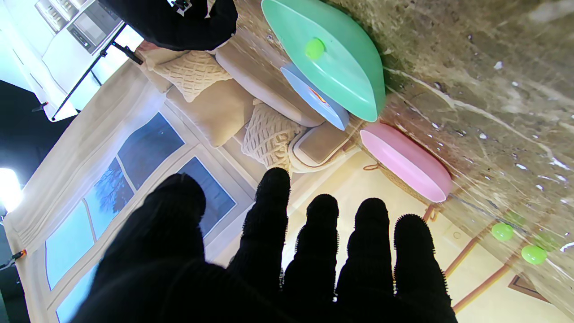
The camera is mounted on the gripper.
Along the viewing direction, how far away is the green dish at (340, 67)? 25.0 centimeters
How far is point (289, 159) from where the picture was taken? 68.1 centimeters
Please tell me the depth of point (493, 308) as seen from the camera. 47.5 centimeters
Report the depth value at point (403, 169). 35.8 centimeters
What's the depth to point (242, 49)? 64.7 centimeters
